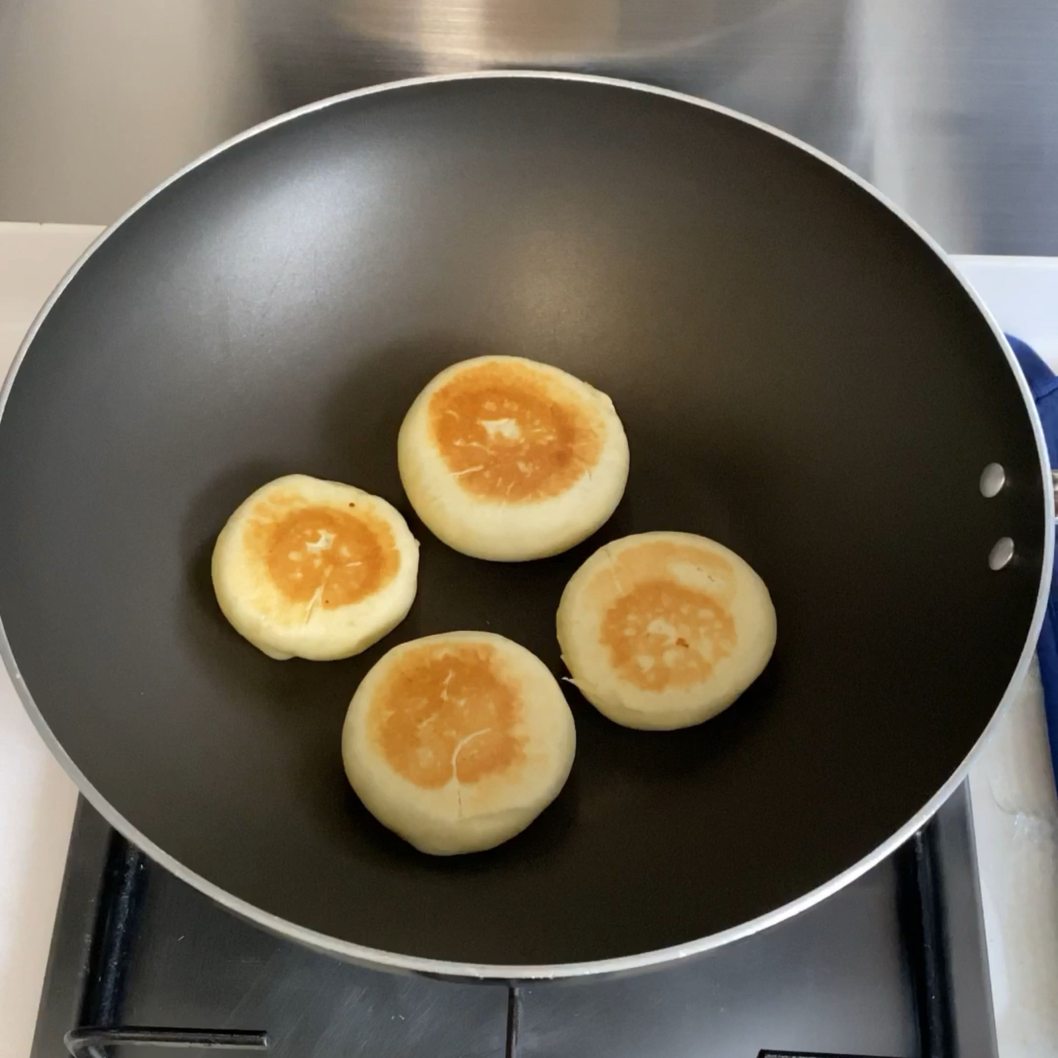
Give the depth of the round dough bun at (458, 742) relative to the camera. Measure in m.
0.476m

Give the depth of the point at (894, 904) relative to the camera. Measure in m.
0.484m

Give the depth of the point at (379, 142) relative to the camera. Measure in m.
0.513m

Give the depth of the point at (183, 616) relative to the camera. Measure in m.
0.495m

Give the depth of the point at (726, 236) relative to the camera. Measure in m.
0.526m

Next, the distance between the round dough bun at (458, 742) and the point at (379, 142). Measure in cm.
20.1cm

